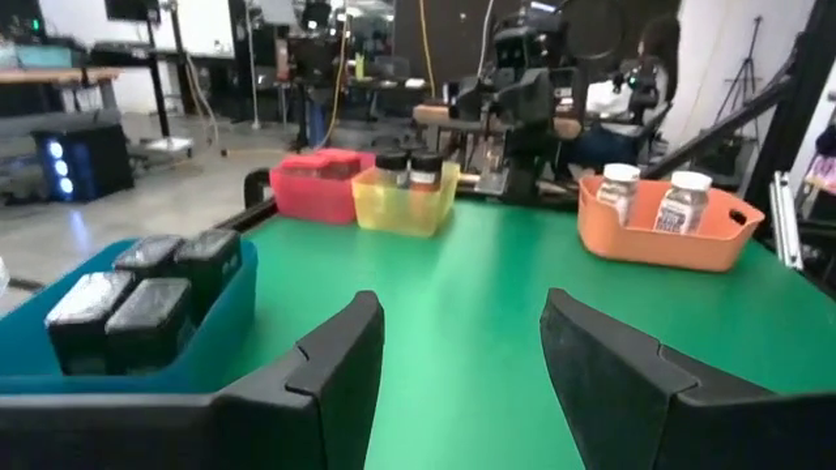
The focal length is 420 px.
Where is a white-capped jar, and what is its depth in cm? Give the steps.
Pixel: (683, 204)
Endpoints: (675, 232), (692, 172)
Size in pixels = √((692 - 675)² + (232 - 172)²) = 62 px
Physical size ≈ 8.4 cm
Depth = focal length × physical size / size in pixels = 420 × 8.4 / 62 = 56.9 cm
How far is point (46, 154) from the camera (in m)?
2.61
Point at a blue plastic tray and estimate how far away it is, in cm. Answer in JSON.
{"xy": [18, 364], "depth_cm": 27.9}
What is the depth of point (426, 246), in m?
0.55
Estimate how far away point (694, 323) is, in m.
0.44
